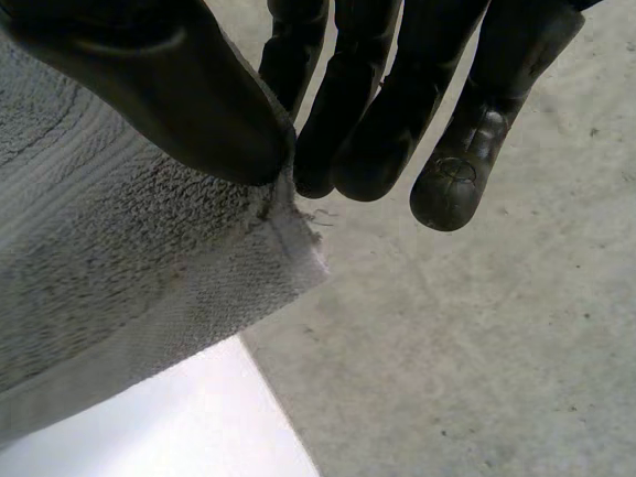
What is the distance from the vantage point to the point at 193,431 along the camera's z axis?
503mm

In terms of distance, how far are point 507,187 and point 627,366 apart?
0.943 ft

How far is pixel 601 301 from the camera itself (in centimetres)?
59.0

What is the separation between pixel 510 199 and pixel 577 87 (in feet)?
0.538

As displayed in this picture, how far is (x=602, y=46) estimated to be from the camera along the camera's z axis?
554mm

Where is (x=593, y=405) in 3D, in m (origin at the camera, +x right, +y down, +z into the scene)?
(0.380, 0.231, 0.606)

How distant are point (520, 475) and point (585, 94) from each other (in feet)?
1.769

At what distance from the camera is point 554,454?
624 millimetres

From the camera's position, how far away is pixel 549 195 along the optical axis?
0.588m

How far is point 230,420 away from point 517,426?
40.8cm

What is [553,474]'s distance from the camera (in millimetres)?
627

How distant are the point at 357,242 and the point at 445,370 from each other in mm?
229

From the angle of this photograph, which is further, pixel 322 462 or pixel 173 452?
pixel 322 462

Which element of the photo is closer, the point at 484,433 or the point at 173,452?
the point at 173,452

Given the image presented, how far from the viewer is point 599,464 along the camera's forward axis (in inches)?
24.11

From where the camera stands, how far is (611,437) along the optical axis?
1.985ft

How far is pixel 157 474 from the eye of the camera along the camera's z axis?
425 mm

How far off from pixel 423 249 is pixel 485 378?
0.680 feet

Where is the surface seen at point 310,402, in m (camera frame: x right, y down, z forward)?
(-0.013, 0.264, 0.700)

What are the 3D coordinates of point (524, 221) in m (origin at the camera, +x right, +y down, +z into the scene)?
(0.282, -0.023, 0.600)
